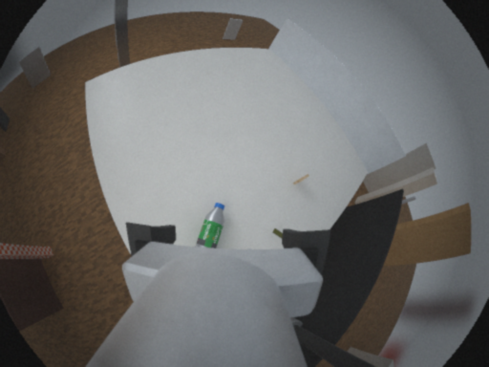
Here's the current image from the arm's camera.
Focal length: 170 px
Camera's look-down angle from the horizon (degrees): 62
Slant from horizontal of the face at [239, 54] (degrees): 0
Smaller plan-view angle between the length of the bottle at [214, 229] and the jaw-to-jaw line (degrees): 74
